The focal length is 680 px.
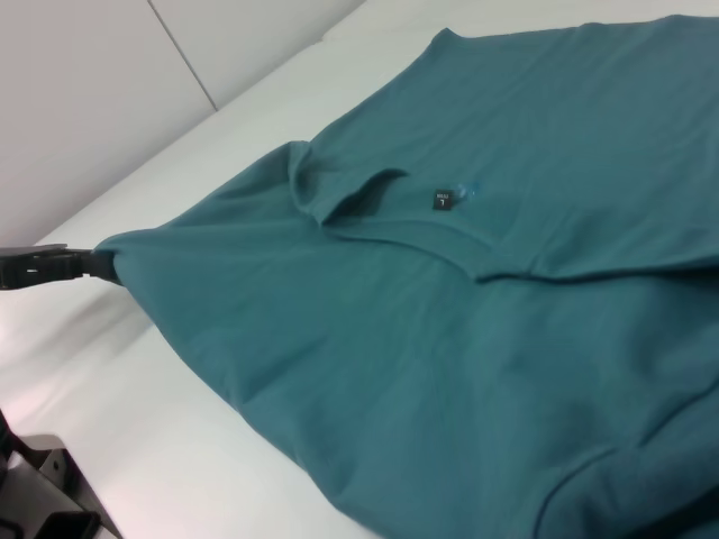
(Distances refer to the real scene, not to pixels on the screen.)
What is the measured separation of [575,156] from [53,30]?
0.68m

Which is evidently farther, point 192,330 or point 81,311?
point 81,311

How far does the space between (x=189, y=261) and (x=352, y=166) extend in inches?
6.36

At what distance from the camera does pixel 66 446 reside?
45.5 cm

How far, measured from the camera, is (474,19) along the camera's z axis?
75.4 centimetres

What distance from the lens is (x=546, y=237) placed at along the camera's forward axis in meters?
0.39

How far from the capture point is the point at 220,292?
0.48 meters

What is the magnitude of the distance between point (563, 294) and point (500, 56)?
358mm

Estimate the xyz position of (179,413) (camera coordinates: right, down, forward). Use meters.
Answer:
(-0.116, 0.088, 0.425)

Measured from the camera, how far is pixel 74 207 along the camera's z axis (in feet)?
2.93

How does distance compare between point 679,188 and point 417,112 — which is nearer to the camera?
point 679,188

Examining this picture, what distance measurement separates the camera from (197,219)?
0.57 m

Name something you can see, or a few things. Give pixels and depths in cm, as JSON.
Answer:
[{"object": "wall", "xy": [89, 89], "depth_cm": 86.9}]

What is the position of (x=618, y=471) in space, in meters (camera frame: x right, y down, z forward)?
(0.090, 0.071, 0.245)

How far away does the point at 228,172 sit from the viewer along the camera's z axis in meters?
0.73

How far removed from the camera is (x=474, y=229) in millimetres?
426

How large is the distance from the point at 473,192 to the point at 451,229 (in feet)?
0.14
